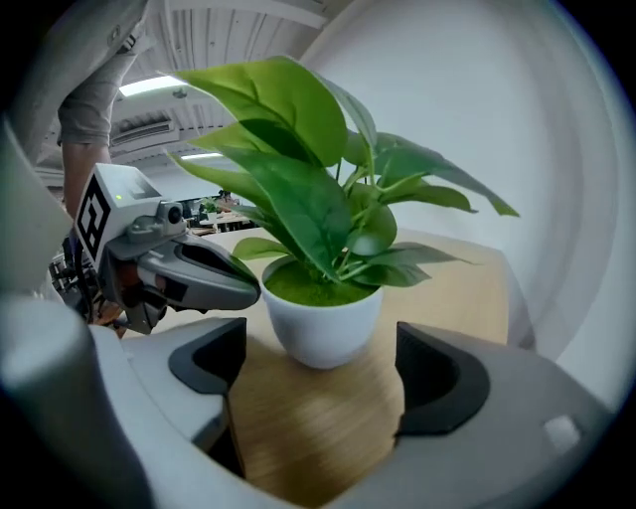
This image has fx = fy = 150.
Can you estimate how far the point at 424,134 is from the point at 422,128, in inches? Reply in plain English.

The point at 422,128 and the point at 424,134 sit about 1.4 in from each other.

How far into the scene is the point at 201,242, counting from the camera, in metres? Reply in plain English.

In camera coordinates, the point at 201,242 has a depth of 0.139 m.

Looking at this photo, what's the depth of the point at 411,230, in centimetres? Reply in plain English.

The camera sees the point at 411,230 at a depth of 69.6 cm.

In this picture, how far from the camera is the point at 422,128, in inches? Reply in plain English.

The camera sees the point at 422,128 at a depth of 20.3 in.

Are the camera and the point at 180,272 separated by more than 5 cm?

Yes.

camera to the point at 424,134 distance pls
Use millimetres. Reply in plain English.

The point at 424,134 appears at a camera distance of 520 mm.

